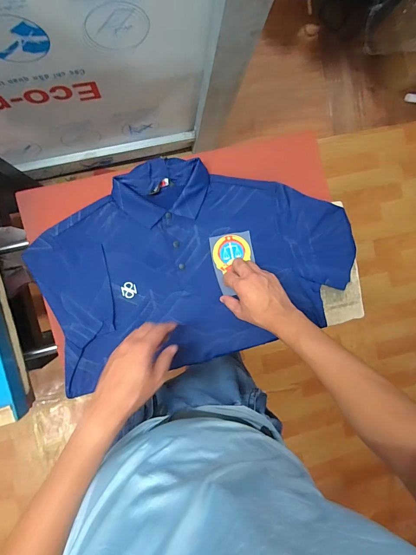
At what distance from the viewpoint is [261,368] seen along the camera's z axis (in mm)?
1453

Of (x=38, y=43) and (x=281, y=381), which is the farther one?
(x=281, y=381)

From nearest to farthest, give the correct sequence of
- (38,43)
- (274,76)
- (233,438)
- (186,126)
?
(233,438), (38,43), (186,126), (274,76)

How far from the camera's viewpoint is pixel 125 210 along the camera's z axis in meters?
0.604

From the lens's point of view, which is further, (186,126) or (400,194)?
(400,194)

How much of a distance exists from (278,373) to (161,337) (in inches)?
43.20

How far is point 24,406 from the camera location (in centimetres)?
57.4

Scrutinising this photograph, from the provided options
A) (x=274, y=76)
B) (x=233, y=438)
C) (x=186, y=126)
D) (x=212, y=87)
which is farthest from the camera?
(x=274, y=76)

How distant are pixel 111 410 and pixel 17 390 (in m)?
0.277

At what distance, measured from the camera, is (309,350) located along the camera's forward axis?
46.3 centimetres

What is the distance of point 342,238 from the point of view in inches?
25.34

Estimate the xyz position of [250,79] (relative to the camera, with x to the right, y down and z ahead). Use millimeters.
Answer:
(190, -892, 1405)

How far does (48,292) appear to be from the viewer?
1.925 ft

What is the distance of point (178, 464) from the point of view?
332 millimetres

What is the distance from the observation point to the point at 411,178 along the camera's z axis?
153.6 cm

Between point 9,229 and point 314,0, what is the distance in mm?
1581

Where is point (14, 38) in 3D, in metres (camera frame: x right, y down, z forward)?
(-0.385, -0.477, 0.623)

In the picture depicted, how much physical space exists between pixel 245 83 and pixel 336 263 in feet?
3.772

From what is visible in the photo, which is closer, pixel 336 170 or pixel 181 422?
pixel 181 422

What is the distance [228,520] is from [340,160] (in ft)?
5.254

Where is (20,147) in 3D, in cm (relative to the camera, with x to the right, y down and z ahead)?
(-63.9, -44.2, 106.4)

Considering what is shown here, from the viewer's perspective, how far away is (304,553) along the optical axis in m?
0.211

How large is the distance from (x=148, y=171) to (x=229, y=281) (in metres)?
0.264
